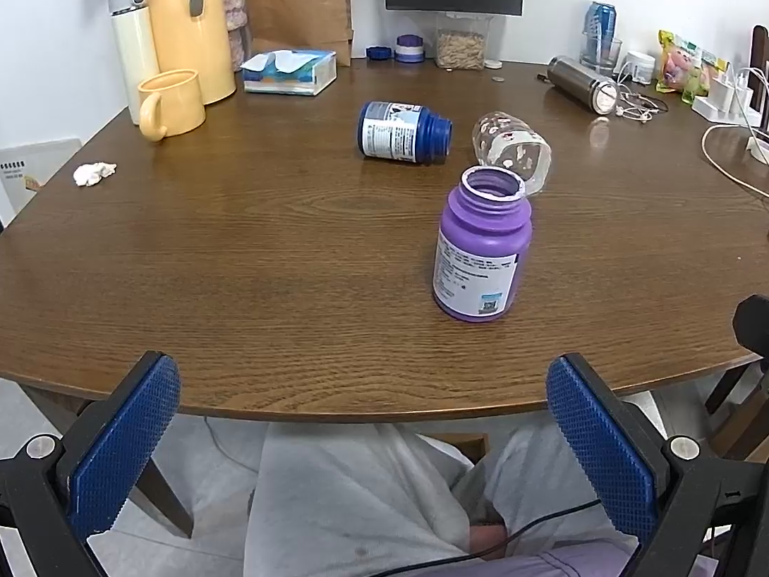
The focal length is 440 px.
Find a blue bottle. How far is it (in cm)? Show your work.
Position in the image: (403, 133)
Edges: (356, 127), (451, 138)
Apparent span = √((451 - 356)² + (138 - 127)²) = 96 px
Actual span ≈ 10.2 cm
Depth = focal length × actual span / apparent span = 440 × 10.2 / 96 = 46.8 cm
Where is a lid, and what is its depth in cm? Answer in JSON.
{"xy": [410, 49], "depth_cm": 82.4}
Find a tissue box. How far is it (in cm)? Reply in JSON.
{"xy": [288, 70], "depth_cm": 62.8}
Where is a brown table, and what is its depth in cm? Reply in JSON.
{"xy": [237, 260], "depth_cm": 35.8}
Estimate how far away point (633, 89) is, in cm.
75.9
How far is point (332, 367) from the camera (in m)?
0.274
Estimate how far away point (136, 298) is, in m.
0.323
